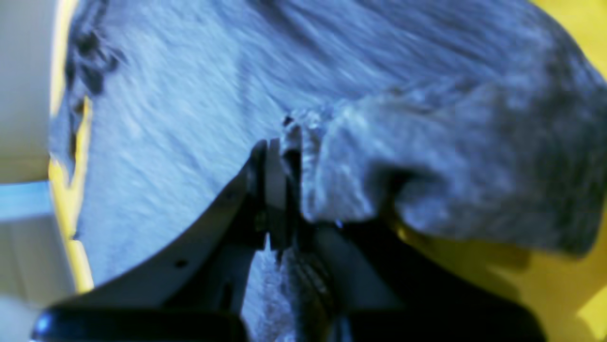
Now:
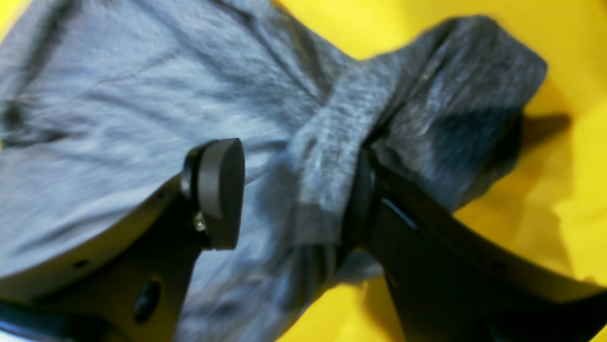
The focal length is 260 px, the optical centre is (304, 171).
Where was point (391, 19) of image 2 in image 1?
out of view
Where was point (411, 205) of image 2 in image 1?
on the gripper
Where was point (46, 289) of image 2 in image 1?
on the gripper
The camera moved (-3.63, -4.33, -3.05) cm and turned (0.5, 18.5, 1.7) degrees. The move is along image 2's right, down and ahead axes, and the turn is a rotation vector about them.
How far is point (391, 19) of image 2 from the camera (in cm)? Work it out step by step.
Match in image 1: out of view, so can't triangulate
Depth ≈ 11.9 cm
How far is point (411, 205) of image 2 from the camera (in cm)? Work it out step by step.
Match in image 1: it moves with the camera, so can't triangulate
Depth ≈ 7.2 cm
